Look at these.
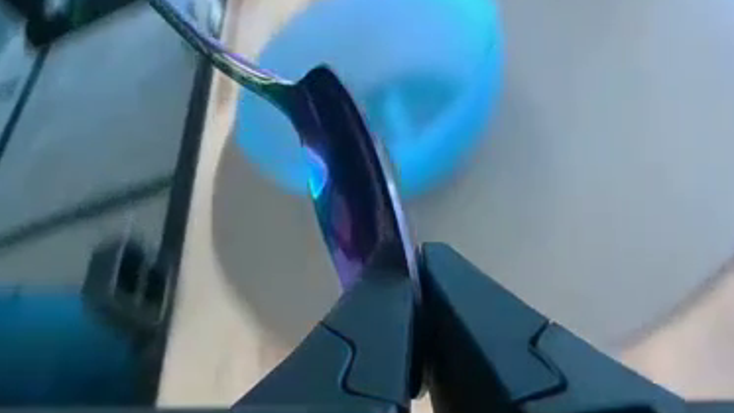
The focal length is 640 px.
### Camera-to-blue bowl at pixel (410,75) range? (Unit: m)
about 0.446 m

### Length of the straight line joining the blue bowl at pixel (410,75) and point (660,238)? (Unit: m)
about 0.206 m

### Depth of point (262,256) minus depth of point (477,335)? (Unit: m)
about 0.341 m

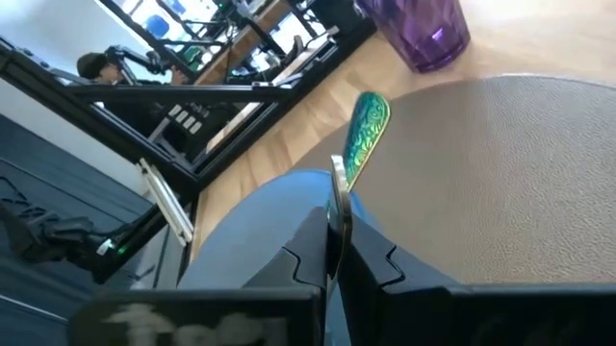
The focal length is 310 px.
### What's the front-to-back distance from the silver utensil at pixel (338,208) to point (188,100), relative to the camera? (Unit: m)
about 0.362 m

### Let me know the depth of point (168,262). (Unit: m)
about 2.604 m

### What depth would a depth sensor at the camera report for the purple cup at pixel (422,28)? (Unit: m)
about 0.276 m

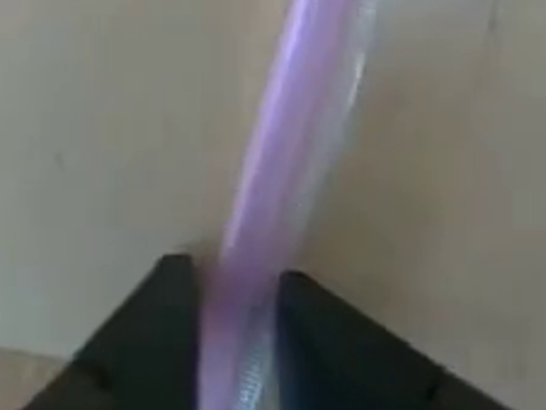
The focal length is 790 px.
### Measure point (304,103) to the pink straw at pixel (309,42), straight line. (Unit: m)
about 0.006 m

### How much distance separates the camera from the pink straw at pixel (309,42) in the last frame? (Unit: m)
about 0.070 m

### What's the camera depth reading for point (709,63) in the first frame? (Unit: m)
about 0.358 m

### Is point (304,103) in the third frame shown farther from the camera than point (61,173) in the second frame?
no

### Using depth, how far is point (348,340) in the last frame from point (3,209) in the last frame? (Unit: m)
about 0.035 m

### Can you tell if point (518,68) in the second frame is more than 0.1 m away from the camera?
yes

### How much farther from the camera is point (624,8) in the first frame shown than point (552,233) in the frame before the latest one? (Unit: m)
0.255 m

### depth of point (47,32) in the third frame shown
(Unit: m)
about 0.066 m

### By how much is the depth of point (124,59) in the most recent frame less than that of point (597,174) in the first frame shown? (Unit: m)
0.278 m

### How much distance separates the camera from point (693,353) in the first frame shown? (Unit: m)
about 0.277 m

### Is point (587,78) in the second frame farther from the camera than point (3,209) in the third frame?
yes

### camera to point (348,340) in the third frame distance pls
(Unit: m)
about 0.076 m

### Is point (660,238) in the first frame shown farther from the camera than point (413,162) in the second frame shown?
yes

